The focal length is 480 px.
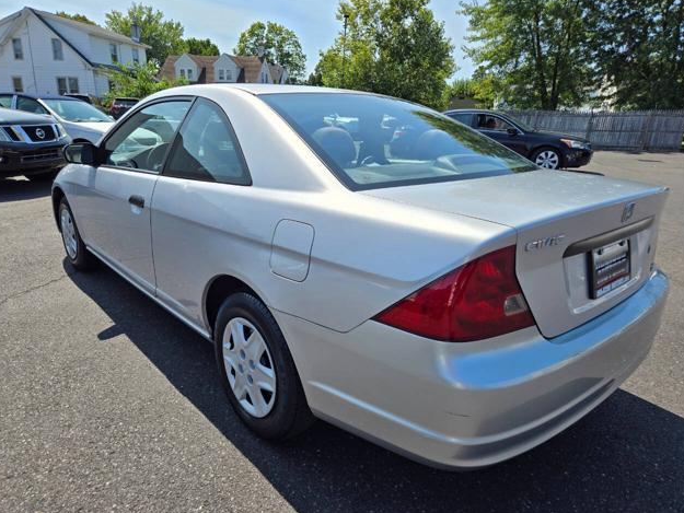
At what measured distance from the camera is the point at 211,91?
2.61 m

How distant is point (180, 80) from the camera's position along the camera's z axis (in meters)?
30.3

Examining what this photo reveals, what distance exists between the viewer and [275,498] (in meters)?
1.92

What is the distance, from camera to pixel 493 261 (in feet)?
4.67

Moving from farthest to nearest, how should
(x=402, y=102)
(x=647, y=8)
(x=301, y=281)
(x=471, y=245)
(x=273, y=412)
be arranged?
1. (x=647, y=8)
2. (x=402, y=102)
3. (x=273, y=412)
4. (x=301, y=281)
5. (x=471, y=245)

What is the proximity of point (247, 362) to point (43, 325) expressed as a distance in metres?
2.11

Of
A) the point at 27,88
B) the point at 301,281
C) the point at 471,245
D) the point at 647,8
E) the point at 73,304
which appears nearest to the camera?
the point at 471,245

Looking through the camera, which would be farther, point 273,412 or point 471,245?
point 273,412

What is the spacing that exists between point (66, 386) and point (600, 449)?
278cm

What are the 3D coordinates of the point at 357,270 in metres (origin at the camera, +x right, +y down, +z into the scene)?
(0.05, 0.05, 1.58)

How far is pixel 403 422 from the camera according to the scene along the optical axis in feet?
5.09

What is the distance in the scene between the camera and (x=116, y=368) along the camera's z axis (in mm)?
2853

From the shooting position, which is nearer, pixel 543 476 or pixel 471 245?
pixel 471 245

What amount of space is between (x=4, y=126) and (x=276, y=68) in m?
60.3

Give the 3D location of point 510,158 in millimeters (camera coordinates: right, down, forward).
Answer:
(961, -562, 2712)

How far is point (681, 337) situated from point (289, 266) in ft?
9.83

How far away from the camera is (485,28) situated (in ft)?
98.5

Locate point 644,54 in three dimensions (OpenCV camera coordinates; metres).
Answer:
(16.34, -10.95, 25.74)

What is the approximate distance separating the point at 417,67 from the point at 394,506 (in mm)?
36664

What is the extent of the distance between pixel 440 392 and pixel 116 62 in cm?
4794

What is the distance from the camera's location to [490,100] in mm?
34405

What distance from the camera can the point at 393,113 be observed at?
274cm
